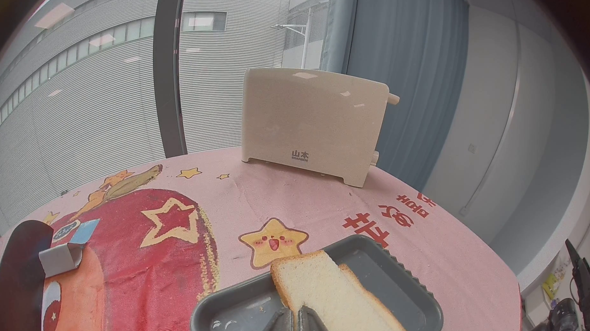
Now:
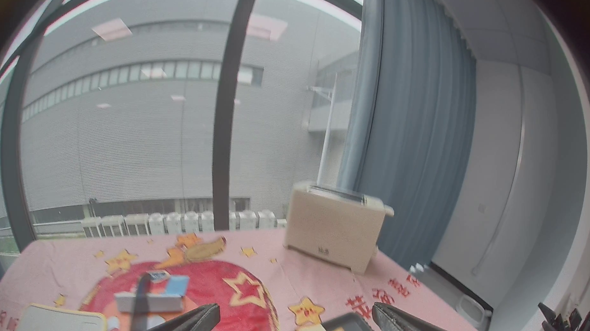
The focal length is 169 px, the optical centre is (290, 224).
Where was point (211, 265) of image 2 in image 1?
[133, 198]
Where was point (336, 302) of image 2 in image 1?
[326, 224]
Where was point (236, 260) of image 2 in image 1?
[168, 185]
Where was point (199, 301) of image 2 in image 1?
[101, 249]
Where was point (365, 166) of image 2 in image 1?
hidden
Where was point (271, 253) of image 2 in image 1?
[222, 171]
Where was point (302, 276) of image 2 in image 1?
[268, 192]
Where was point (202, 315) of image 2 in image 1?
on the gripper
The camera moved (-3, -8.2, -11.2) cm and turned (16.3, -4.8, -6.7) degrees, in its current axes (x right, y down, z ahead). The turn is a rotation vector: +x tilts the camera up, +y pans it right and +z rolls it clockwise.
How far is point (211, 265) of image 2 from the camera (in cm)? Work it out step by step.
Match in image 1: (133, 198)
Lens distortion: too large to triangulate
Depth ≈ 29.3 cm
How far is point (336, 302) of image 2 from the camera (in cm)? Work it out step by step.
Match in image 1: (326, 224)
Lens distortion: too large to triangulate
Depth ≈ 26.3 cm
